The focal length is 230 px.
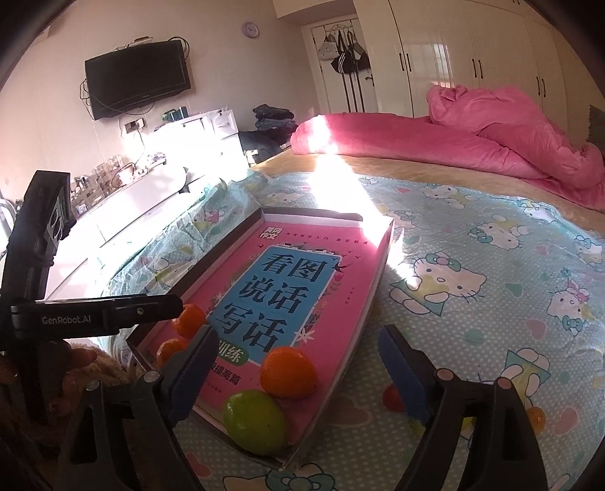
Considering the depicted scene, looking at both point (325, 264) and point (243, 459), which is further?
point (325, 264)

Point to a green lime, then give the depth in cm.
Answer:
(255,421), 12.1 cm

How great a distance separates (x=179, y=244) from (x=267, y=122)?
197.8 centimetres

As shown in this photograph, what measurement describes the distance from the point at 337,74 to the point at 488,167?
302.7 centimetres

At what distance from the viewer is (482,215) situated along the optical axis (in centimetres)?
31.2

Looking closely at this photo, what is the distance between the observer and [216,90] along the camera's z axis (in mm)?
1467

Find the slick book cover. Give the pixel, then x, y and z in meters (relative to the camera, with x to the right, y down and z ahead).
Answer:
(264, 298), at (-0.039, 0.038, 0.257)

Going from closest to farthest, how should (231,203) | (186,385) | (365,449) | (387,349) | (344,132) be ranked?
(186,385), (387,349), (365,449), (231,203), (344,132)

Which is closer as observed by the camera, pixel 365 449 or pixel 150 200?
pixel 365 449

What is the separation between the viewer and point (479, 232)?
284 millimetres

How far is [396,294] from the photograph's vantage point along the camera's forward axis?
23.4 centimetres

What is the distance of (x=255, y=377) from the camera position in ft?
0.607

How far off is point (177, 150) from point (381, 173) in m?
1.234

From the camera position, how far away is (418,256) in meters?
0.270

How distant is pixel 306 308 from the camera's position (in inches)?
9.26

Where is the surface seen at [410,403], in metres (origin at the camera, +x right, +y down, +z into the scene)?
(0.041, 0.052, 0.068)

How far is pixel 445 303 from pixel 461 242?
0.414 feet

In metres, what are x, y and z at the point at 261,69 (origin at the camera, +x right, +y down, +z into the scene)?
(-0.401, -2.054, 1.775)

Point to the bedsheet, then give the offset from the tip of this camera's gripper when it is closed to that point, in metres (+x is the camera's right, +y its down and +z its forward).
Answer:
(491, 302), offset (0.210, 0.006, 0.060)

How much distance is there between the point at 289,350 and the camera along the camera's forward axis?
166 millimetres
